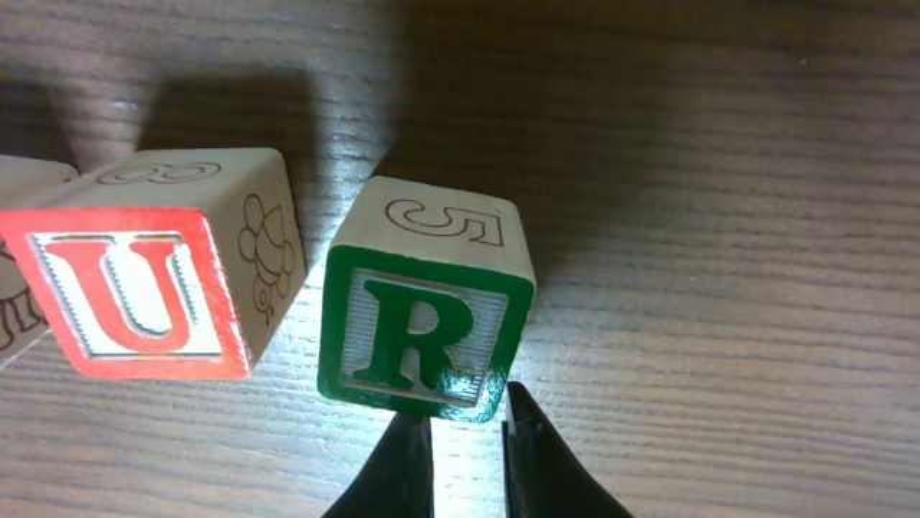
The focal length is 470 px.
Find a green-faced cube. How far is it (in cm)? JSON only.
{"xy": [429, 288], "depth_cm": 6.9}
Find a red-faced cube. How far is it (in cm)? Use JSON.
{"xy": [154, 246], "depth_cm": 6.5}
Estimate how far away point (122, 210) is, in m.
0.063
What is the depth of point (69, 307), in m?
0.070
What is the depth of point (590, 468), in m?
0.127
